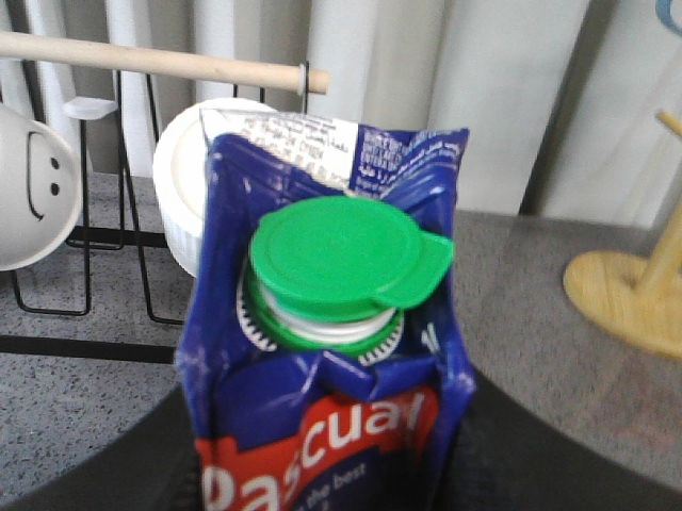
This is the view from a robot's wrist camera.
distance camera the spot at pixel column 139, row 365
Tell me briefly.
0.335 meters.
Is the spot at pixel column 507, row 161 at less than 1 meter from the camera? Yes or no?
Yes.
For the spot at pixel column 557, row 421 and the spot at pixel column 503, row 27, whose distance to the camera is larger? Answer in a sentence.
The spot at pixel column 503, row 27 is further.
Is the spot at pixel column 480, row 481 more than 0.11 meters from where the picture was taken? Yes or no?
No.
